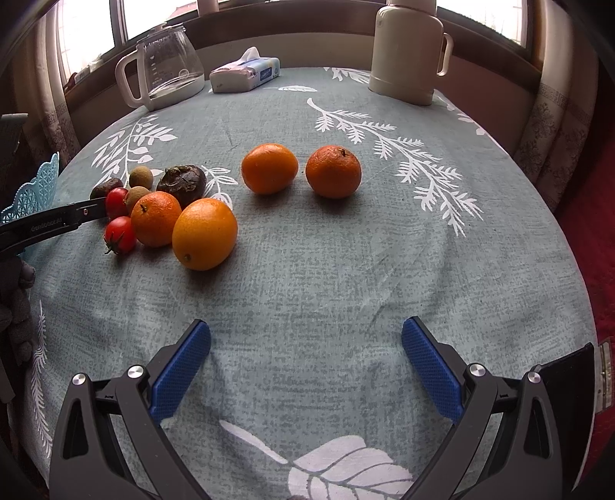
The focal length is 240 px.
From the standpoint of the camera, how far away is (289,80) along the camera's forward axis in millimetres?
382

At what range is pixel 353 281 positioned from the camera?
127 mm

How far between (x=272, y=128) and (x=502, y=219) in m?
0.254

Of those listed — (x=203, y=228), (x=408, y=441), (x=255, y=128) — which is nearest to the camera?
(x=408, y=441)

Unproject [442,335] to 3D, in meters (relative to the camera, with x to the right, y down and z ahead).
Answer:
(0.073, 0.044, 0.105)

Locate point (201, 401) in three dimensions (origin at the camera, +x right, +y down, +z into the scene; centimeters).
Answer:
(-4.9, 6.9, 8.7)

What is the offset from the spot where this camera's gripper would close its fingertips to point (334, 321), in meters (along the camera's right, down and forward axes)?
(0.013, -0.003, -0.016)

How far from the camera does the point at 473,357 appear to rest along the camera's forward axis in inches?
3.72

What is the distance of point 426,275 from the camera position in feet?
0.419

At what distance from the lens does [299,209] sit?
16.3 centimetres

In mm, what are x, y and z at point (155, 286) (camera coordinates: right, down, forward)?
(-92, 20, 124)

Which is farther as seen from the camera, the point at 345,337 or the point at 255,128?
the point at 255,128

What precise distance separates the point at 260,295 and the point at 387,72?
409 mm

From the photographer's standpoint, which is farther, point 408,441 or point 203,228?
point 203,228

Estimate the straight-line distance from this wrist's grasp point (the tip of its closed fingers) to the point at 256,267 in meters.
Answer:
0.041

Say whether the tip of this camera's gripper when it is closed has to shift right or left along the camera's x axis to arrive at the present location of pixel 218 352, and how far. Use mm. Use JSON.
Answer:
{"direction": "left", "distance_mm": 44}

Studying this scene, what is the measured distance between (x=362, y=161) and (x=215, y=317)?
170mm

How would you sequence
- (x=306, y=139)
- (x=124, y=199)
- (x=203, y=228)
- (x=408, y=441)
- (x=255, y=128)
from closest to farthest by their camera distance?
(x=408, y=441) < (x=203, y=228) < (x=124, y=199) < (x=306, y=139) < (x=255, y=128)

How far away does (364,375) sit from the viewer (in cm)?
9.6

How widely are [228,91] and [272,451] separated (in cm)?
50.3

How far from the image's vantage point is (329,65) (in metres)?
0.511

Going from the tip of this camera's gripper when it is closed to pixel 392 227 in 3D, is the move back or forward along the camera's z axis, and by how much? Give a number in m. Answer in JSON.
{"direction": "forward", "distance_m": 0.022}

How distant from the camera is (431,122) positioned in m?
0.262

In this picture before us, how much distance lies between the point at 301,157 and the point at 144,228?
0.143 metres

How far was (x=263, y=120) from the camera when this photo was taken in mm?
254

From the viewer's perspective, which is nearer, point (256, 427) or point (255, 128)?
point (256, 427)

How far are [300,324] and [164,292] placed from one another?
84 mm
